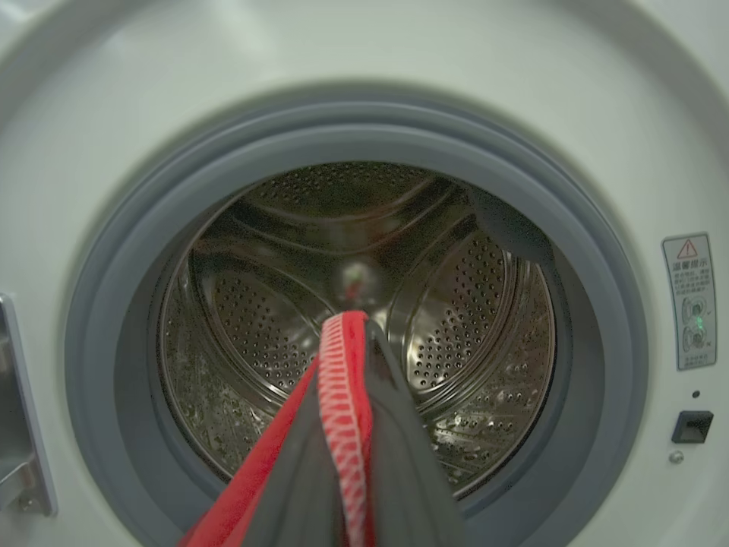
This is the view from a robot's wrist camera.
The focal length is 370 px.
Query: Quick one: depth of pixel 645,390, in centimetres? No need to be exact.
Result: Approximately 18 cm.
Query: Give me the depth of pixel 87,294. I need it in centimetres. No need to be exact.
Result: Somewhere near 16 cm.
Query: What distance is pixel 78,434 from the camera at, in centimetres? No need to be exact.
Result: Estimated at 18 cm.
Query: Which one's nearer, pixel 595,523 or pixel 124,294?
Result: Pixel 124,294, I think.
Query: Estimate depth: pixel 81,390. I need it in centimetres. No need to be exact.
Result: It's roughly 17 cm from the lens.
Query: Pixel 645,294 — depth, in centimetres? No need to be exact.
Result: Approximately 17 cm.
